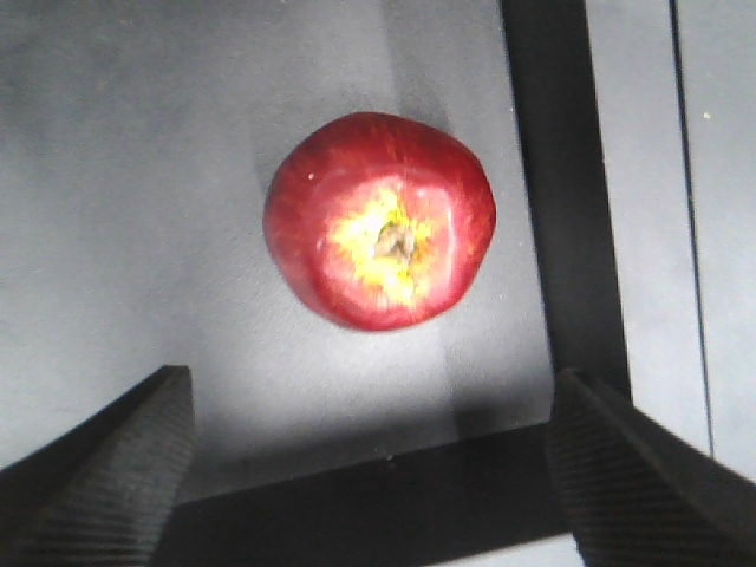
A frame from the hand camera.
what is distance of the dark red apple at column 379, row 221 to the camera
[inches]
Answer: 7
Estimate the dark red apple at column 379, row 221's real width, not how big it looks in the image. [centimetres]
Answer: 7
